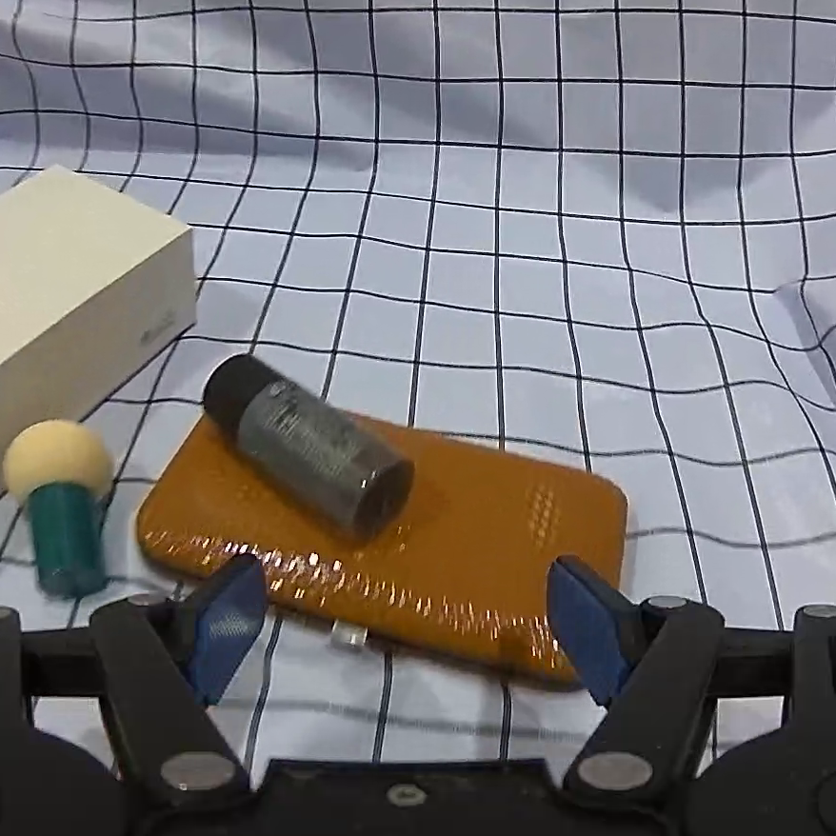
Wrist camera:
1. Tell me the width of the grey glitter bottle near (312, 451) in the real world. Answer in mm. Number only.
30
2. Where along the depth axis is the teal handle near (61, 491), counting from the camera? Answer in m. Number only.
0.209
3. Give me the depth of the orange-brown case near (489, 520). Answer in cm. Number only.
22.1
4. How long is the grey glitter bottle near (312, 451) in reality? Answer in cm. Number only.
7.3
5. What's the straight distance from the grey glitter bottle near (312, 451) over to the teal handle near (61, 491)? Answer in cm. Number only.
8.7
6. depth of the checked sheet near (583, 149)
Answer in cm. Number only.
38.1
